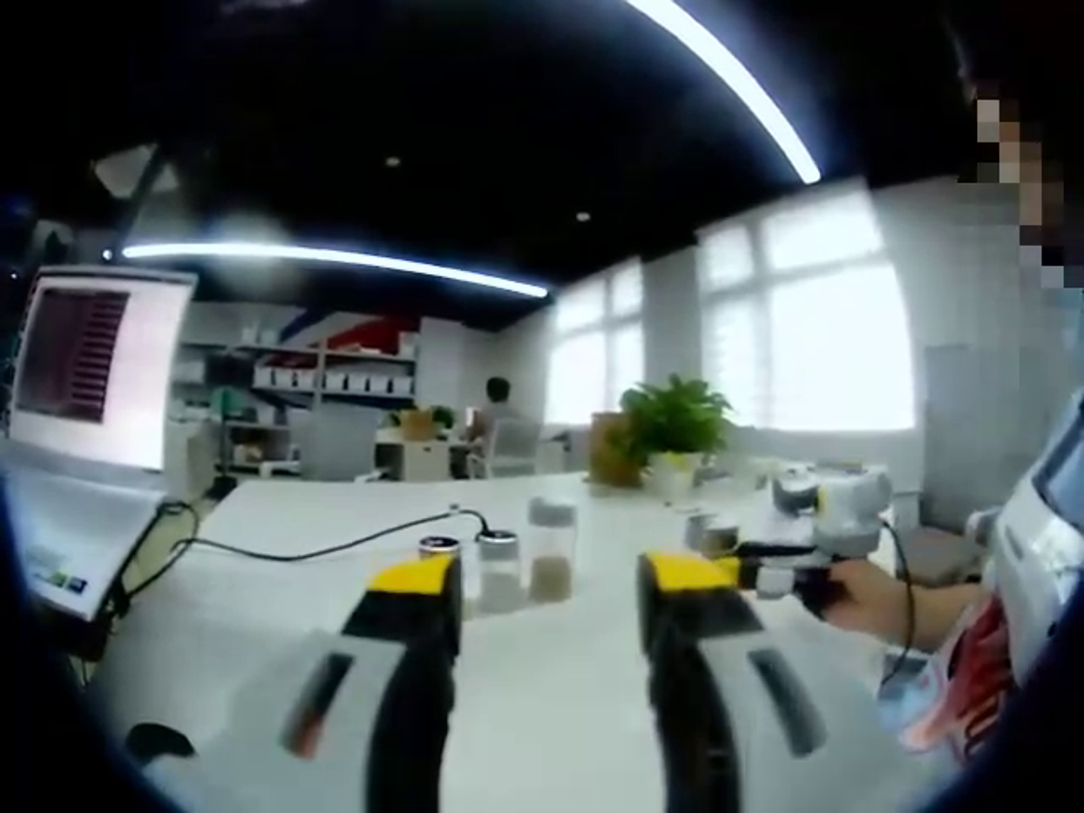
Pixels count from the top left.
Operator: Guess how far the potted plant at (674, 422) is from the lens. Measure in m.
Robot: 1.005 metres from the camera.
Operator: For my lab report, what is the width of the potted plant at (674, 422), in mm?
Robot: 323 millimetres wide.
